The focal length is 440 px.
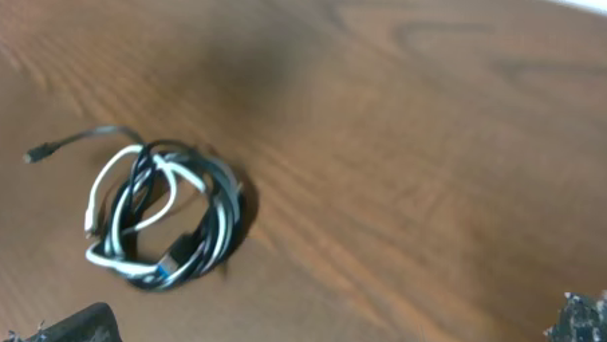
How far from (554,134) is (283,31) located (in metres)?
0.278

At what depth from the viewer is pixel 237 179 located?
0.371 metres

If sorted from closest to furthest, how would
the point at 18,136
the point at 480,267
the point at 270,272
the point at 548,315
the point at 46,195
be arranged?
the point at 548,315, the point at 480,267, the point at 270,272, the point at 46,195, the point at 18,136

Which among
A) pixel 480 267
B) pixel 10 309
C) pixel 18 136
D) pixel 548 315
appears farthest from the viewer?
pixel 18 136

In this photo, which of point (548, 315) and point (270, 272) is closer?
point (548, 315)

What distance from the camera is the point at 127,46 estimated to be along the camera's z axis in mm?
503

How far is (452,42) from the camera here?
40.4 cm

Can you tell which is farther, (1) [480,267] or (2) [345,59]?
(2) [345,59]

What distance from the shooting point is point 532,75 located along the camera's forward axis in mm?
364

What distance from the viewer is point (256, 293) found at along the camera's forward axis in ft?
1.028

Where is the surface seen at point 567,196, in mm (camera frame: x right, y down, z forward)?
(190, 18, 300)

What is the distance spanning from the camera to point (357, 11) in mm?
453

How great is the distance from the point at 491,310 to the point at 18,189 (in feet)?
1.389

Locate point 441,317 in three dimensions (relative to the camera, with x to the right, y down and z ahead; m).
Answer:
(0.091, 0.096, 0.276)

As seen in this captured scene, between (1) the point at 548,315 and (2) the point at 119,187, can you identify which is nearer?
(1) the point at 548,315

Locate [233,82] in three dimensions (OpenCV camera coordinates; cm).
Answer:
(-6.8, -8.7, 43.6)

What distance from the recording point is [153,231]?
0.362 m

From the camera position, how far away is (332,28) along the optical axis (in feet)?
1.467

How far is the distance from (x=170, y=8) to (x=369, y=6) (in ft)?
0.772

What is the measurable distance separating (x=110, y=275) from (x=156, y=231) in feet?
0.157

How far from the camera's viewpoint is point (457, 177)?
12.89 inches

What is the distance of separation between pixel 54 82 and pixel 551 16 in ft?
1.695

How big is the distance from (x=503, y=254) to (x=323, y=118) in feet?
0.608
